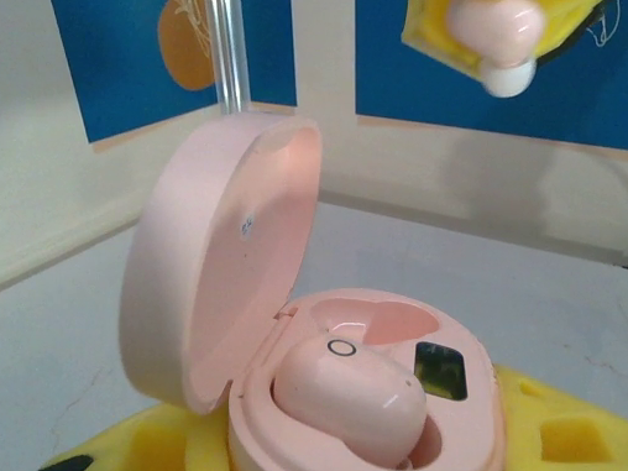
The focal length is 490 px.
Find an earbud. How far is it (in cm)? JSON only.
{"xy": [335, 386], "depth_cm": 6.8}
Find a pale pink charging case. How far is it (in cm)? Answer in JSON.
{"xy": [177, 334], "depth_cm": 6.4}
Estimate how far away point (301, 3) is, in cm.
74.3
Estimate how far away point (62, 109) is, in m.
0.60
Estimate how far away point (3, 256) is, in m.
0.57
